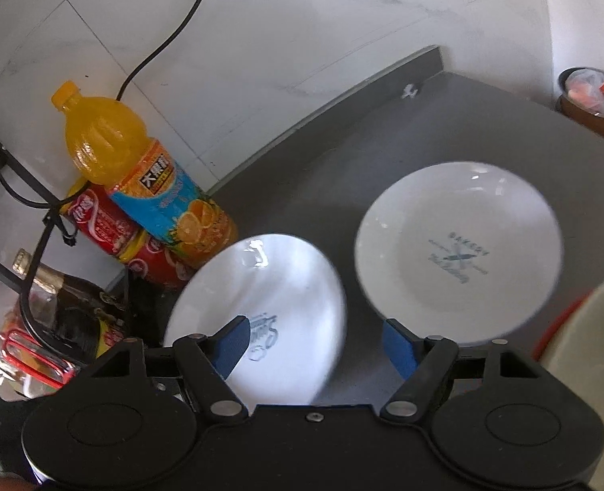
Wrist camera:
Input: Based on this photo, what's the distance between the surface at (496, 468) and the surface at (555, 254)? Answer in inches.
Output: about 7.8 inches
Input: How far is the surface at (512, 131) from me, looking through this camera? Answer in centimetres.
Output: about 27.2 centimetres
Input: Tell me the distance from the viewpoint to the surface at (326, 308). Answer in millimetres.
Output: about 240 millimetres
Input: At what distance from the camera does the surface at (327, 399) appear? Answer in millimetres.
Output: about 214 millimetres
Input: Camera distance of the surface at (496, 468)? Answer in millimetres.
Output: about 32 millimetres
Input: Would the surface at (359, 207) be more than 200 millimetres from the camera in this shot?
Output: yes
